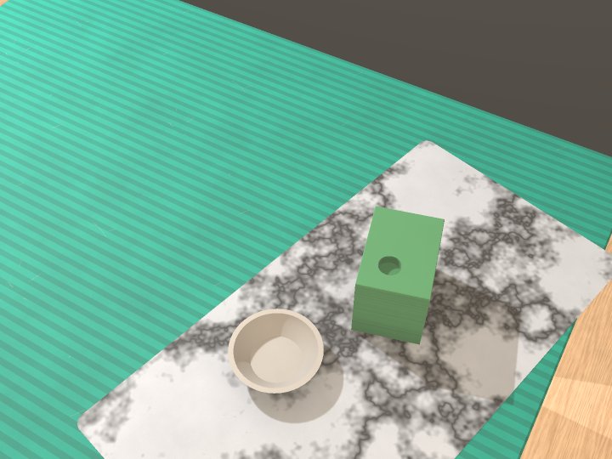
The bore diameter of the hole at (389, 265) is 0.8 in.
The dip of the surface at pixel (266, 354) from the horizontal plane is 0°.
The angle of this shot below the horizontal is 51°.
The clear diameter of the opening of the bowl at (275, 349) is 2.8 in.
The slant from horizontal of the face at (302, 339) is 47°.
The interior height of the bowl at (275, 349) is 0.7 in.
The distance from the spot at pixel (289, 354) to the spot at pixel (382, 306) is 3.7 in.
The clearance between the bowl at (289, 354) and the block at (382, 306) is 1.3 in.
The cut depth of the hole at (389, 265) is 0.3 in.
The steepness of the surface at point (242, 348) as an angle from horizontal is 50°.
